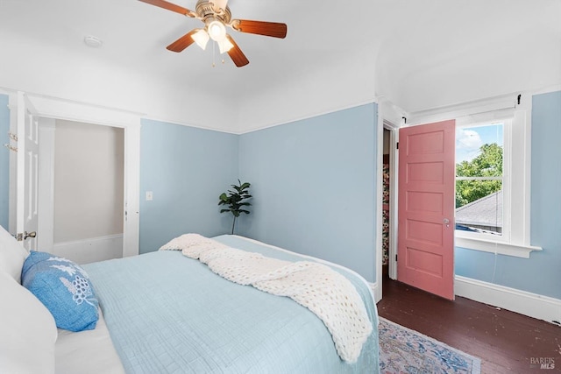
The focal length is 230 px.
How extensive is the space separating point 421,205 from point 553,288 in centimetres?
126

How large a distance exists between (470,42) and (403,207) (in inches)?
71.7

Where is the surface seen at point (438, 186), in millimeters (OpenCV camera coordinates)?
(1786, -10, 2645)

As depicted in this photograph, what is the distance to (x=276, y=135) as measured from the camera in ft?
10.9

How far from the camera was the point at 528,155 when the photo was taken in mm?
2242

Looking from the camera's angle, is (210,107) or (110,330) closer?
(110,330)

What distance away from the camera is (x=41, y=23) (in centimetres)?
195

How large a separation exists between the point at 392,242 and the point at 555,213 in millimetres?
1499

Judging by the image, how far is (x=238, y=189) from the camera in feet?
11.8

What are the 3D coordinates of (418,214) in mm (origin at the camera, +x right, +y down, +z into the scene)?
(1675, 330, 2842)

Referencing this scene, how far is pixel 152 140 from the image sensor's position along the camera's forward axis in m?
2.96

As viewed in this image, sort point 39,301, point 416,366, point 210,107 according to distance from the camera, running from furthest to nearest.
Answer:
point 210,107 → point 416,366 → point 39,301

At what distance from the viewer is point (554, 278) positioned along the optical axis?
6.98 ft

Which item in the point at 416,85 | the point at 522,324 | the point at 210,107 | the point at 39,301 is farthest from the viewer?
the point at 210,107

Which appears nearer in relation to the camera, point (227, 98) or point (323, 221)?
point (323, 221)

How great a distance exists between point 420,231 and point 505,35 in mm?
2080

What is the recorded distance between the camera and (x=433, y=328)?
205 centimetres

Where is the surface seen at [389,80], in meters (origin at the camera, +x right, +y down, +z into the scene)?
(1.24, -1.22, 2.67)

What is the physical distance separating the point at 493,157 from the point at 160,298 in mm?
3369

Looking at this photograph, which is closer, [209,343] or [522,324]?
[209,343]

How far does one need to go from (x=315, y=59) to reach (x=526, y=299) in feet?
10.4

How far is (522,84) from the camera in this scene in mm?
2254

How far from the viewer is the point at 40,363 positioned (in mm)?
518
